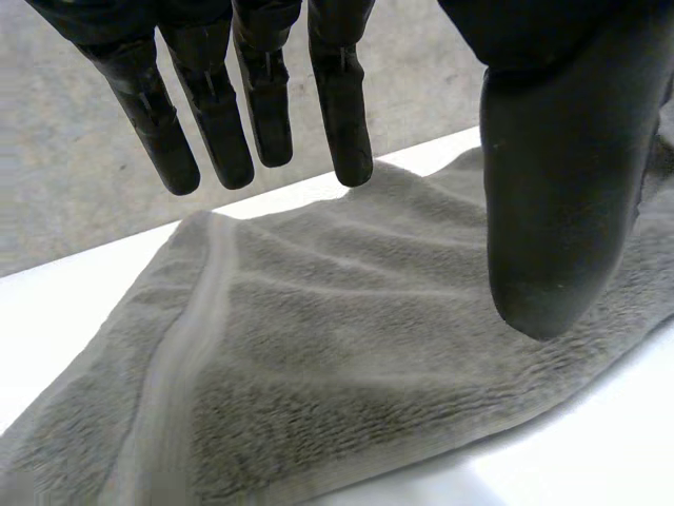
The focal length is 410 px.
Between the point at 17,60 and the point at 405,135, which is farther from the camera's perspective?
the point at 405,135

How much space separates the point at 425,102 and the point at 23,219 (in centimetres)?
70.3

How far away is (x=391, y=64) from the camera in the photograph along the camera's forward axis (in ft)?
2.488

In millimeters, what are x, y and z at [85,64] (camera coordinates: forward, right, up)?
(557, -343, 261)

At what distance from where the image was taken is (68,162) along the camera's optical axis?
574 millimetres

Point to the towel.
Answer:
(348, 358)

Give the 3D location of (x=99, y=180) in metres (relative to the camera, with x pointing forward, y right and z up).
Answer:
(0.597, -0.347, 0.110)

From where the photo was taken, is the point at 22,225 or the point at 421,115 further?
the point at 421,115

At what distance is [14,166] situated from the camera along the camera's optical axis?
54.8 cm

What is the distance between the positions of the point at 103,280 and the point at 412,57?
0.648m

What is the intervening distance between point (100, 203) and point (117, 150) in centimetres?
8.3

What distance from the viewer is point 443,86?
82.2 centimetres

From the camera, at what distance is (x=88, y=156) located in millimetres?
584

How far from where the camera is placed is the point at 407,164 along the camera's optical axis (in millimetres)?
716

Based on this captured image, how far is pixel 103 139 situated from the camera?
0.586 metres

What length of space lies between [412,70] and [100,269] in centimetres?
63.3

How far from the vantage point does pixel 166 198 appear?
2.110 feet
